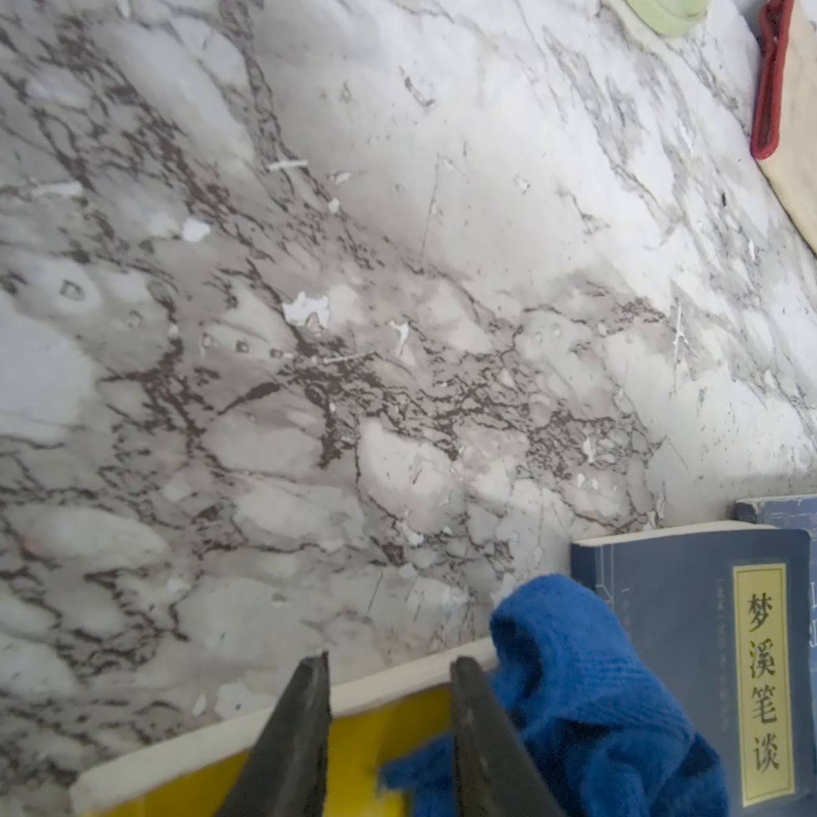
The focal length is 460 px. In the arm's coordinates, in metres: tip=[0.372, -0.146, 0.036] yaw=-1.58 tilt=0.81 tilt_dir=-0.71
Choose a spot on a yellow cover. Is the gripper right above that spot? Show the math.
Yellow cover: at (378, 750)
Spot straight below the gripper: (329, 644)
Offset right in the picture: about 0.001 m
Offset up in the picture: about -0.014 m
Picture right, in the arm's axes = (cos(yaw), sin(yaw)) = (cos(-1.58), sin(-1.58)) = (-0.009, -1.000)
Picture up, in the arm's axes = (-sin(yaw), cos(yaw)) = (1.000, -0.009)
Move = offset right * picture right + offset up * picture up = 0.001 * (-0.009, -1.000) + (-0.014) * (1.000, -0.009) = (-0.014, -0.001) m
Target = tip + move = (0.372, -0.146) + (-0.014, -0.001) = (0.358, -0.147) m
Distance to move = sqrt((-0.014)^2 + (-0.001)^2) = 0.014 m
Lined up (within 0.02 m)? 0.014 < 0.02, so yes
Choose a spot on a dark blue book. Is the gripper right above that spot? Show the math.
Dark blue book: at (694, 621)
Spot straight below the gripper: (329, 644)
Offset right in the picture: about 0.150 m
Offset up in the picture: about -0.015 m (measured in the arm's xy plane; from this camera angle, the point appears above the landing spot)
Picture right, in the arm's axes = (cos(yaw), sin(yaw)) = (cos(-1.58), sin(-1.58)) = (-0.009, -1.000)
Picture up, in the arm's axes = (-sin(yaw), cos(yaw)) = (1.000, -0.009)
Move = offset right * picture right + offset up * picture up = 0.150 * (-0.009, -1.000) + (-0.015) * (1.000, -0.009) = (-0.016, -0.150) m
Target = tip + move = (0.372, -0.146) + (-0.016, -0.150) = (0.356, -0.296) m
Distance to move = sqrt((-0.016)^2 + (-0.150)^2) = 0.151 m
Lined up (within 0.02 m)? 0.151 >= 0.02, so no
